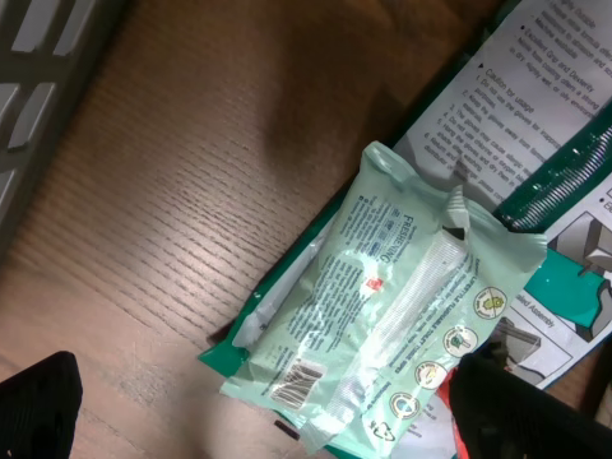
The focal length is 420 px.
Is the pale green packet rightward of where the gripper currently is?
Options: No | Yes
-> Yes
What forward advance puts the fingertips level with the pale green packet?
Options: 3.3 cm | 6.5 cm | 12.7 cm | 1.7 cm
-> 6.5 cm
